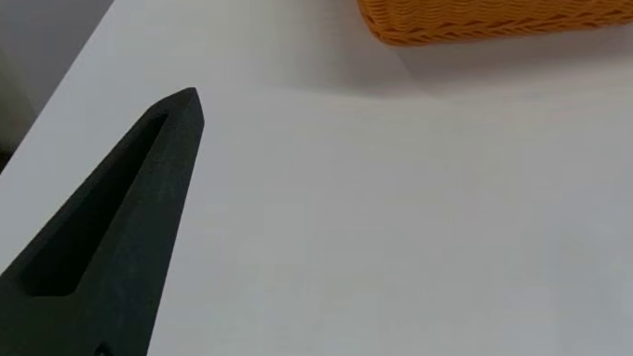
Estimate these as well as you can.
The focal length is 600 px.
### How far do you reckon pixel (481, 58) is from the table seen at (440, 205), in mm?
Roughly 147 mm.

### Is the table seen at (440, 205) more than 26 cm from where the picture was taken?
Yes.

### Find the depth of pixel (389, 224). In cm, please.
Roughly 35.4 cm.

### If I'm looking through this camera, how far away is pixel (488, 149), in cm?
Roughly 38.8 cm.

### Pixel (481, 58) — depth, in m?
Roughly 0.446 m.

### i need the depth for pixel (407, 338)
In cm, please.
Roughly 31.1 cm.

